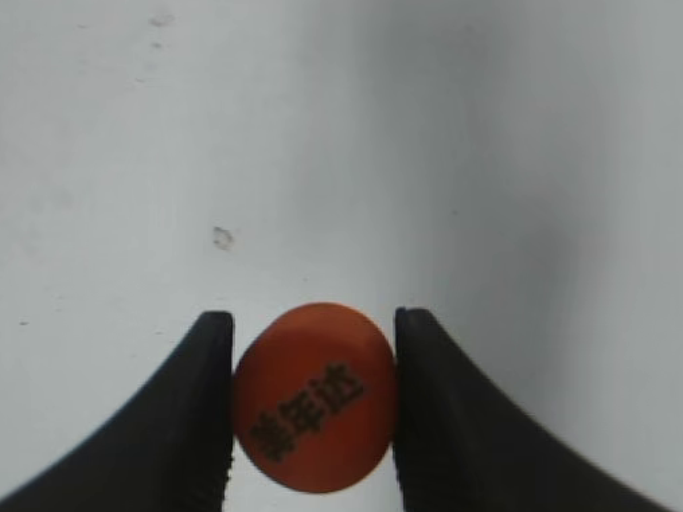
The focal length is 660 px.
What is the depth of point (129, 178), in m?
0.24
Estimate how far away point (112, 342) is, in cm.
24.6
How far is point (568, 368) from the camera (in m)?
0.24
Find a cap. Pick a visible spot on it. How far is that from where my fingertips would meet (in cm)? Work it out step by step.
Where the fingertips would meet: at (316, 363), depth ≈ 12.1 cm
Cap: at (313, 394), depth ≈ 10.5 cm
Forward = object depth - fingertip depth = 10.5 - 12.1 = -1.6 cm
Right of the fingertips ≈ 0.0 cm
Down from the fingertips ≈ 0.1 cm
Straight-line distance = √(forward² + right² + down²) = √((-1.6)² + 0.0² + 0.1²) = 1.6 cm
